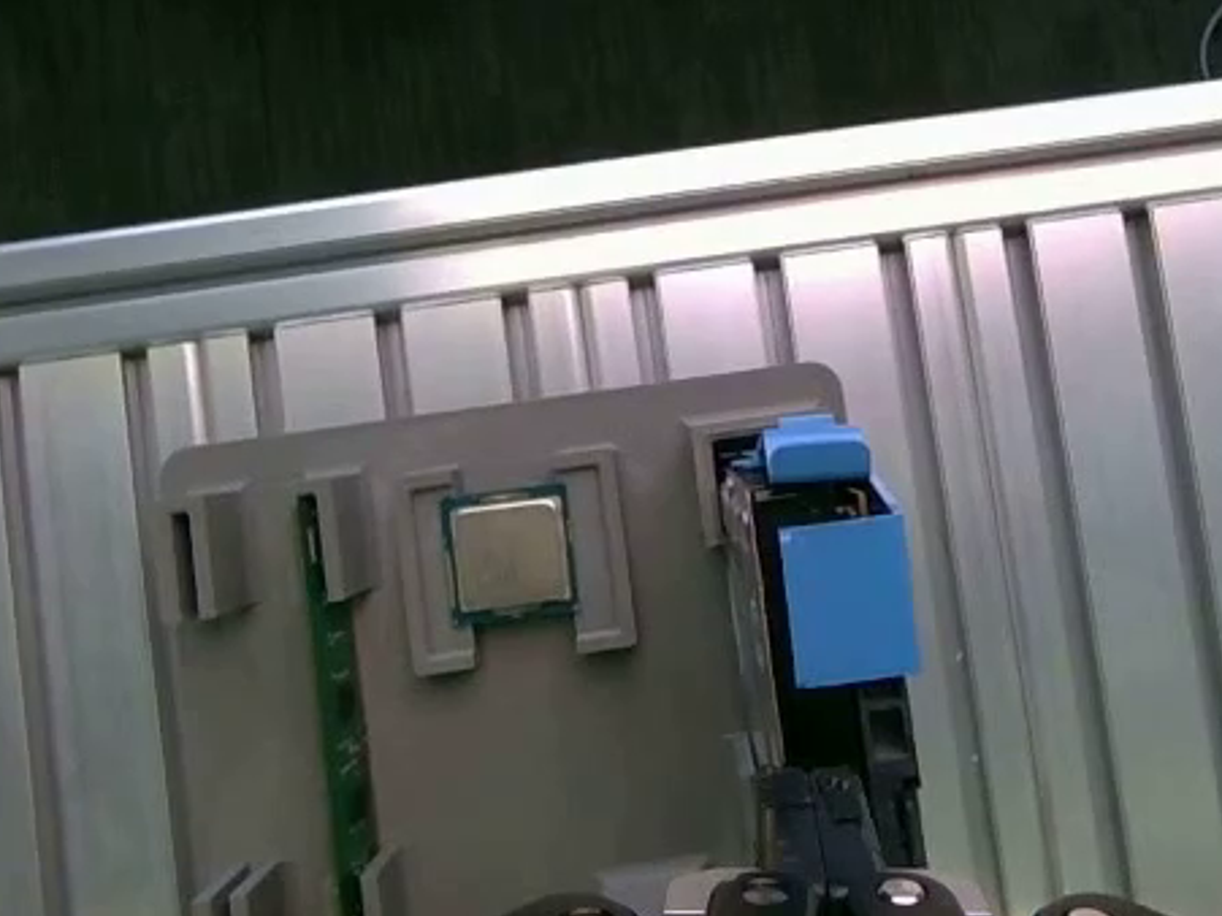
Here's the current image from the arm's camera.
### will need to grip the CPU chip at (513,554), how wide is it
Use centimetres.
I'd estimate 3.3 centimetres.

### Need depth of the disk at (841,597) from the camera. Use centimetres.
Its depth is about 17.3 centimetres.

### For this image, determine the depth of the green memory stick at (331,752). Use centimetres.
The camera is 29.2 centimetres from the green memory stick at (331,752).

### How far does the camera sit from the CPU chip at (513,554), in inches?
I'd estimate 12.1 inches.

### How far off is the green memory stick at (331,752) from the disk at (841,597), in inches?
They're about 7.4 inches apart.

